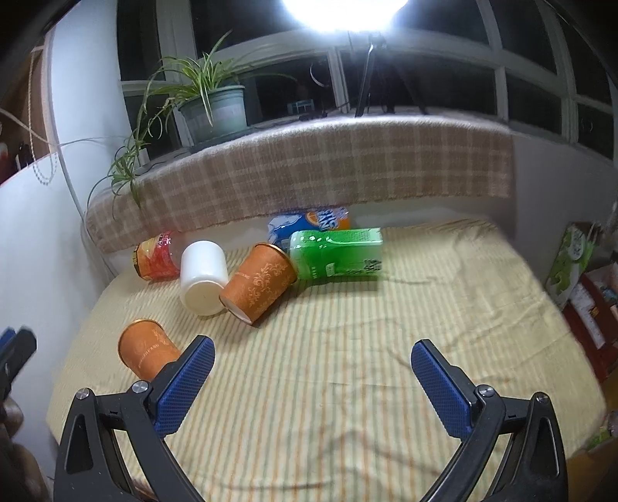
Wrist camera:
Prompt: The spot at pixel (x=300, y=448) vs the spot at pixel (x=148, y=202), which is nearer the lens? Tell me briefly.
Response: The spot at pixel (x=300, y=448) is nearer.

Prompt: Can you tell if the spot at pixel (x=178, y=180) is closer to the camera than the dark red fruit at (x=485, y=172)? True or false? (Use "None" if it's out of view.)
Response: None

